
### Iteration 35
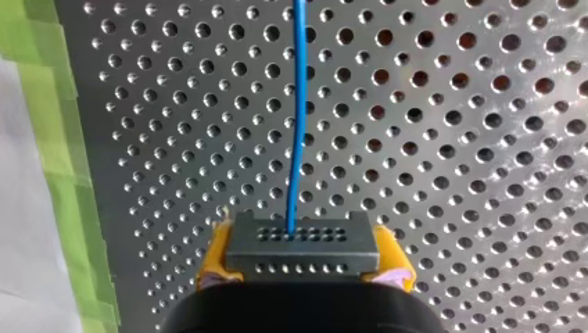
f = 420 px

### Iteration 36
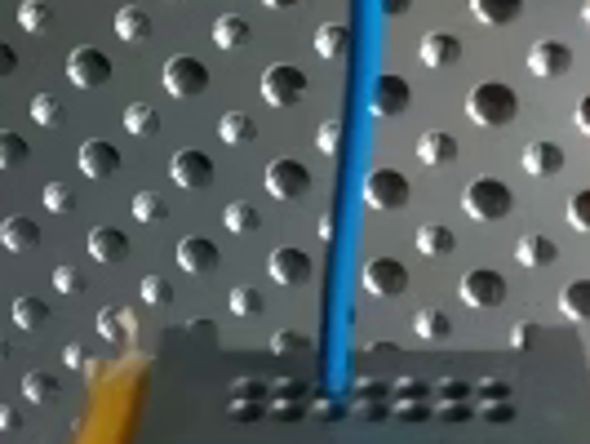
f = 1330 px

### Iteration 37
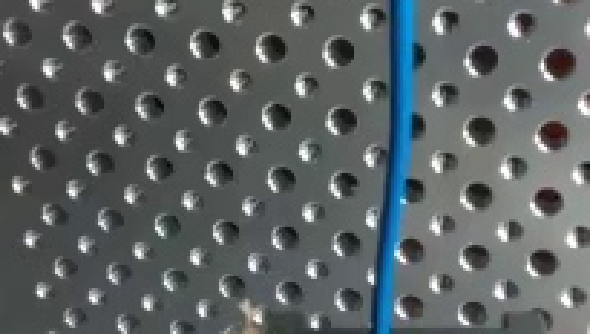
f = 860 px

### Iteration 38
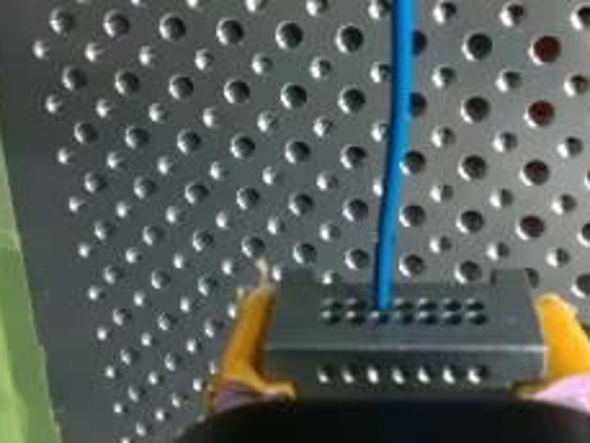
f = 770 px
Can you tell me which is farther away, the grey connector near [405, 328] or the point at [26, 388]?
The point at [26, 388].
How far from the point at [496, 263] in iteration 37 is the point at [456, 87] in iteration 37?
~56 millimetres.
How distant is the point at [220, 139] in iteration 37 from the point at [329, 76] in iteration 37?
~41 millimetres.
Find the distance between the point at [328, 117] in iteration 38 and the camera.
~257 millimetres.
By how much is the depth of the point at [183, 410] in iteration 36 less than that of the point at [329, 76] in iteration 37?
138 millimetres.
